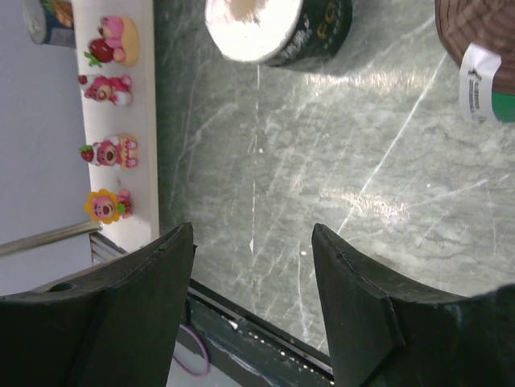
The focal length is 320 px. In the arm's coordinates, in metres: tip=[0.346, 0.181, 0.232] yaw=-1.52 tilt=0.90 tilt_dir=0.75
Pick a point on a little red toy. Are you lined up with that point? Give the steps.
Little red toy: pixel (99, 88)
Going straight down, the gripper lands at: (398, 171)
Gap right in the image: about -0.359 m
Gap up in the image: about 0.089 m
Image right, in the arm's axes = (cos(yaw), sin(yaw)) = (cos(-1.52), sin(-1.52)) = (0.051, -0.999)
Image up, in the arm's axes = (-sin(yaw), cos(yaw)) = (0.999, 0.051)
Move = gap right * image right + gap up * image up = -0.359 * (0.051, -0.999) + 0.089 * (0.999, 0.051) = (0.071, 0.363) m
Goal = tip + move = (0.346, 0.181) + (0.071, 0.363) = (0.417, 0.544) m
Length of the move = sqrt(0.071^2 + 0.363^2) = 0.370 m
Lined up (within 0.02 m)? 0.370 >= 0.02, so no
